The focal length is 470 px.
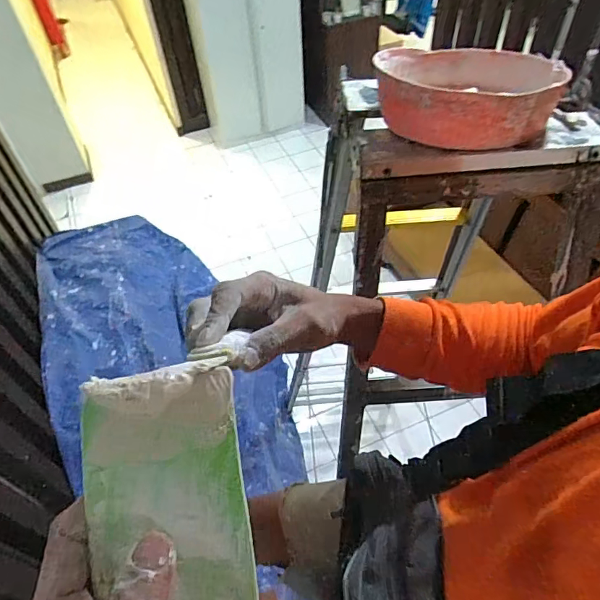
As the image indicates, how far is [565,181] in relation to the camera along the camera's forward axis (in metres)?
0.511

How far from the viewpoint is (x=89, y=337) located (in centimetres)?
204.1

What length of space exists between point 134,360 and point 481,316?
184.0cm

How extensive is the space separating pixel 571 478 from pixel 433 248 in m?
1.067

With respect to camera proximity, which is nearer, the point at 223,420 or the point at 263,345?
the point at 223,420

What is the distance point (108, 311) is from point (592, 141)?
204.2 centimetres

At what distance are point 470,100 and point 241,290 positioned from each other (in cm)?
29.9

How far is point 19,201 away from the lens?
235.9 centimetres

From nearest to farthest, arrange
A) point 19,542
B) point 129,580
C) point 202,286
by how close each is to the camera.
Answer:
point 129,580, point 19,542, point 202,286

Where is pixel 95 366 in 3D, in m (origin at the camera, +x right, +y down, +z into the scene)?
(-0.868, 0.284, 1.988)

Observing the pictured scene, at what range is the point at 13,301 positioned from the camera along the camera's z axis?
1.886m

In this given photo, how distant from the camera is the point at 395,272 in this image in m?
1.300

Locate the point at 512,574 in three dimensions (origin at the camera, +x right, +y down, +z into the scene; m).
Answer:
(0.121, 0.156, 0.266)

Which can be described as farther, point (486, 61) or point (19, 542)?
point (19, 542)

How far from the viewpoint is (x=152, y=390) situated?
8.44 inches

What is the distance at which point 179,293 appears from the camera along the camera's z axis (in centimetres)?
226.0

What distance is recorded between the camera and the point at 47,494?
145.6cm

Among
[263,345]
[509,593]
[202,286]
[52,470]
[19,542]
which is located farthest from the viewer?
[202,286]

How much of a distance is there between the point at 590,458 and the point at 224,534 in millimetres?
182

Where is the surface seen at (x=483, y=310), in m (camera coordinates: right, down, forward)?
(0.186, 0.011, 0.474)

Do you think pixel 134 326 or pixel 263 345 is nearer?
pixel 263 345

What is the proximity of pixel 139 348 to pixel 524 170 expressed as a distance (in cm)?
187.0

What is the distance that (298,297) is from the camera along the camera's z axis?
37.7 centimetres
